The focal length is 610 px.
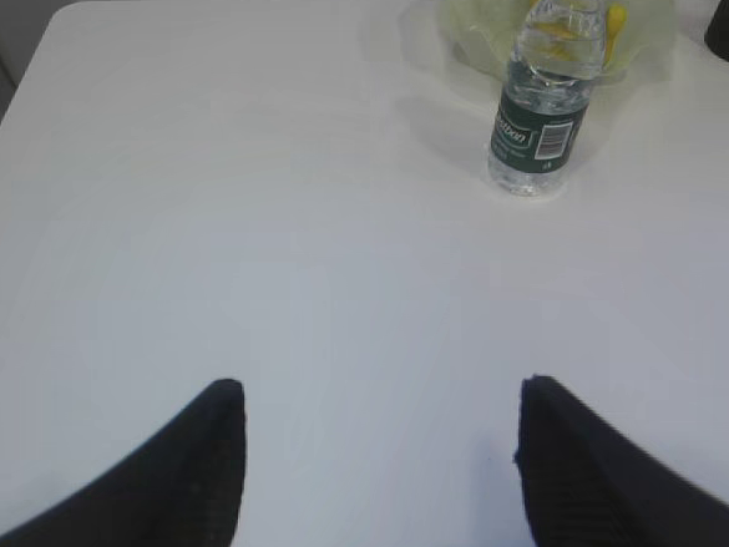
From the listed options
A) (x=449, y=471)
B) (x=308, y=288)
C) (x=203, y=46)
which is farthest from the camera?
(x=203, y=46)

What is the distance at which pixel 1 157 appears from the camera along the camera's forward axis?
48.9 cm

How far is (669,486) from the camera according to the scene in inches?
3.16

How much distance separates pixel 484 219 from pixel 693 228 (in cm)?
15.2

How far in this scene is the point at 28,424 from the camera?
1.164ft

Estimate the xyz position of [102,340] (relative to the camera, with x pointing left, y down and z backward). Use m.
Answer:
(0.163, 0.042, -0.388)

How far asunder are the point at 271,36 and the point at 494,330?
0.38 meters

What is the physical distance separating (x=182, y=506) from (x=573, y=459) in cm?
5.7

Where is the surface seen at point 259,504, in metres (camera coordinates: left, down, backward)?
(0.055, 0.121, -0.328)

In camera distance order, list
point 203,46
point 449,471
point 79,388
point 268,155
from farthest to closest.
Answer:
point 203,46
point 268,155
point 79,388
point 449,471

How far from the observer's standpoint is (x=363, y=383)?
37.0cm

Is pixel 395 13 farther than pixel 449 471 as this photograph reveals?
Yes

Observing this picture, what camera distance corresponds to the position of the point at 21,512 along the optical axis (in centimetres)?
32.6

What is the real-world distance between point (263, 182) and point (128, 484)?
40.6 centimetres

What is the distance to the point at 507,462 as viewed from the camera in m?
0.34

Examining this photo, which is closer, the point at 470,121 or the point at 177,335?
the point at 177,335

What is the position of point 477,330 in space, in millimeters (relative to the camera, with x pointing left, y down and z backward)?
(-73, 37, -393)

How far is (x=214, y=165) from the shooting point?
1.588 ft

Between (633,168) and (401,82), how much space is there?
0.21m

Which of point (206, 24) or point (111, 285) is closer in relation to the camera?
point (111, 285)

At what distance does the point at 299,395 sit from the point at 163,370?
0.09m

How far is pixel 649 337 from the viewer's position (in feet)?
1.28

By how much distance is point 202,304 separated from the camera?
1.326ft
